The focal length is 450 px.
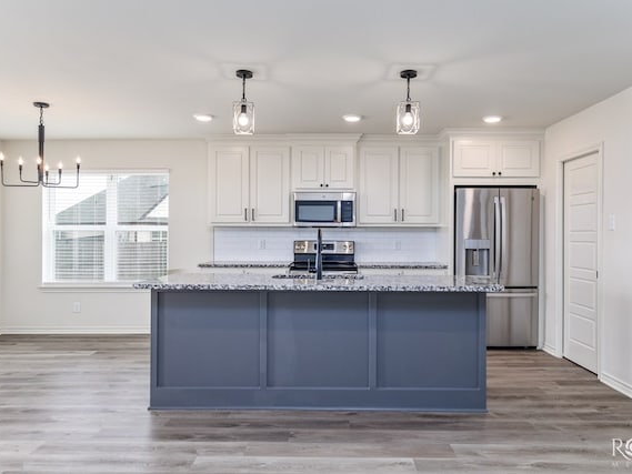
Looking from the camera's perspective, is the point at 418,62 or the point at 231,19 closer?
the point at 231,19

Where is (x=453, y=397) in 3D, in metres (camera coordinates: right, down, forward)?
(0.94, 1.10, 3.05)

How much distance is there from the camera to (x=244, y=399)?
3112mm

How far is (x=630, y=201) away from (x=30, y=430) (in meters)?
4.44

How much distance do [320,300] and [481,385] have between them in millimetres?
1242

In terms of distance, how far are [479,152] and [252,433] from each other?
3.66 metres

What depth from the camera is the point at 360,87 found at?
3.47m

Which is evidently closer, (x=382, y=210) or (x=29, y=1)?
(x=29, y=1)

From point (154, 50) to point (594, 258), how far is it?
3864 mm

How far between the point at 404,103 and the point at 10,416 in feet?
10.9

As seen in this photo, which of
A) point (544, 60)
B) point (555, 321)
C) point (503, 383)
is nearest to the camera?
point (544, 60)

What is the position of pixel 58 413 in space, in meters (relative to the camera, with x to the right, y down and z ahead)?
(-1.73, 1.19, 3.09)

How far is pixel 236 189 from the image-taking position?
5.21m

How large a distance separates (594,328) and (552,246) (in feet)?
3.17

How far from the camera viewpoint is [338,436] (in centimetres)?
269

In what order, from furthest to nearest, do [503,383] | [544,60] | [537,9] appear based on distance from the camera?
1. [503,383]
2. [544,60]
3. [537,9]

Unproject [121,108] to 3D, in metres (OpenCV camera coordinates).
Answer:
(-1.75, -1.16, 4.12)

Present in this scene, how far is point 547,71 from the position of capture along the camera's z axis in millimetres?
3090

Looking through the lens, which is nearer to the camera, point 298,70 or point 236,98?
point 298,70

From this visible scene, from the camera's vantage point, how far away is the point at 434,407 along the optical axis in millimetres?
3052

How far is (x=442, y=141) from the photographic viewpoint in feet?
16.8

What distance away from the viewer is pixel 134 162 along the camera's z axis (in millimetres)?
5500

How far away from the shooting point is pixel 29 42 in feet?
8.92
